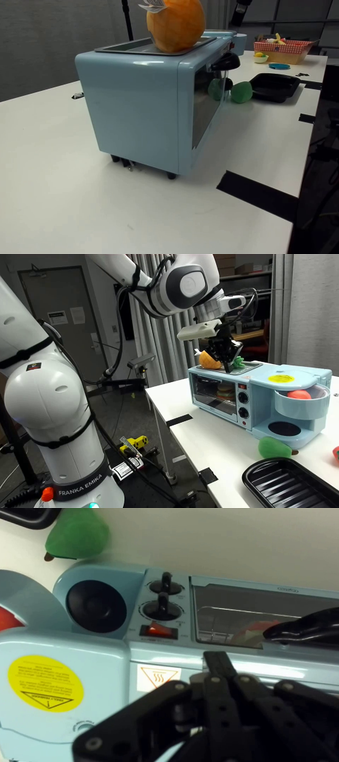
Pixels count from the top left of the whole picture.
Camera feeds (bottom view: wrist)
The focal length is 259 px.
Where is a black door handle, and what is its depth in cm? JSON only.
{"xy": [334, 628], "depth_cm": 20.3}
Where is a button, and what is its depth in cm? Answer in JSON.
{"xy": [159, 630], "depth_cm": 21.0}
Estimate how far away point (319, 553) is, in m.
0.35
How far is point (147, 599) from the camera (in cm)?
26.3
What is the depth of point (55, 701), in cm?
22.8
